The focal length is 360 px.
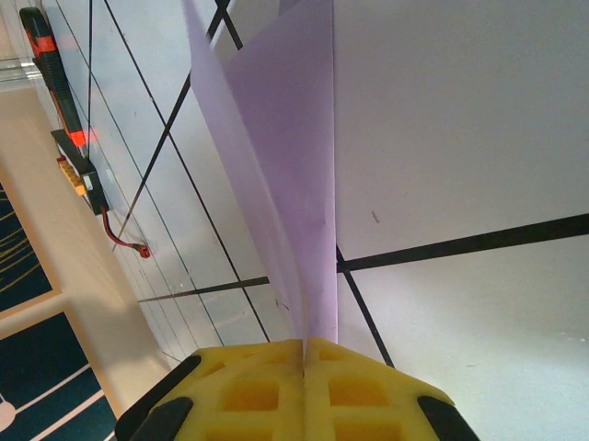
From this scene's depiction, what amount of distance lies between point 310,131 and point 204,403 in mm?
81

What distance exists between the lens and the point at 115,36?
8.53 inches

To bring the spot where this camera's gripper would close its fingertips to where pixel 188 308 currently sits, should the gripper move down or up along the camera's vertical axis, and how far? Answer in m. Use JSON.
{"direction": "down", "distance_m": 0.046}

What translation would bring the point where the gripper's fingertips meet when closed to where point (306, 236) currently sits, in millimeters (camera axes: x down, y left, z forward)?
(-30, -3, 40)

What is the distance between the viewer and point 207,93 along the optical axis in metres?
0.155

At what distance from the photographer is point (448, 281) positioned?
0.096m

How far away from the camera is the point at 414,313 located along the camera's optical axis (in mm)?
111

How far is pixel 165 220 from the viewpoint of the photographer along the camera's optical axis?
289 millimetres

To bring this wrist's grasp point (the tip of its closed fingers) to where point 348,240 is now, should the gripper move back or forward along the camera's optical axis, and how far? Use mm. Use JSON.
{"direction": "forward", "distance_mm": 29}

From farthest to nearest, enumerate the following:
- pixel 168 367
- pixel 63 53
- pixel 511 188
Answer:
pixel 168 367
pixel 63 53
pixel 511 188

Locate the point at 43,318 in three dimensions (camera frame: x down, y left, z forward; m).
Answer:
(0.165, 0.438, 0.629)

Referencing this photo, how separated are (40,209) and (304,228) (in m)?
0.704

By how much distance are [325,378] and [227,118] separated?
113 millimetres

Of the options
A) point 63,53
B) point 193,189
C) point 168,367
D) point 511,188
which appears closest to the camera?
point 511,188

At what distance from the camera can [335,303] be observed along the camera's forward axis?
142 mm

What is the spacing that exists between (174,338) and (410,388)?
0.480m

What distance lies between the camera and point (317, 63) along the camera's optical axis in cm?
10.0

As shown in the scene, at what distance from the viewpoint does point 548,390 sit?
3.36 inches

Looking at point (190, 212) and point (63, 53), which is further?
point (63, 53)

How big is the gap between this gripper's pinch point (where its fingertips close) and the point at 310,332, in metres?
0.053

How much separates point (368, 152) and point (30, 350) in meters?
0.733

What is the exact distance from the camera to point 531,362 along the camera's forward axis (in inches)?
3.39

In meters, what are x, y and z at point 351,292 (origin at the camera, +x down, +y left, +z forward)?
(0.025, -0.021, 0.132)

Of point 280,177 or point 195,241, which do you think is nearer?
point 280,177

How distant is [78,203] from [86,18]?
524 mm

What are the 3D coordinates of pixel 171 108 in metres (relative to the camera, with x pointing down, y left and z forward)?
(-0.062, 0.066, 0.193)

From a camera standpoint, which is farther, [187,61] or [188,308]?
[188,308]
